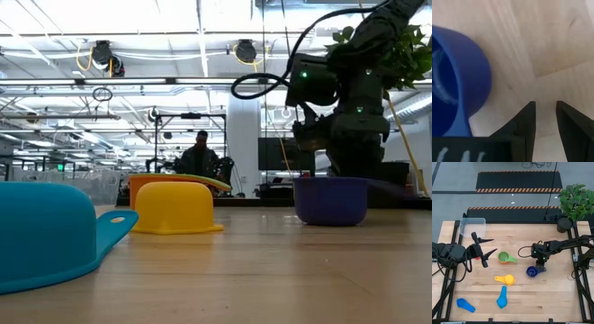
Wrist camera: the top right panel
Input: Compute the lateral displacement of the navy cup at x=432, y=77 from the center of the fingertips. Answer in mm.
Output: The left/right gap between the gripper fingers and the navy cup at x=432, y=77 measures 91 mm to the left.
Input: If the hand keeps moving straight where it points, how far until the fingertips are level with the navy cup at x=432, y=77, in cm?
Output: The forward offset of the navy cup at x=432, y=77 from the gripper's fingertips along the gripper's pointing direction is 1.6 cm.
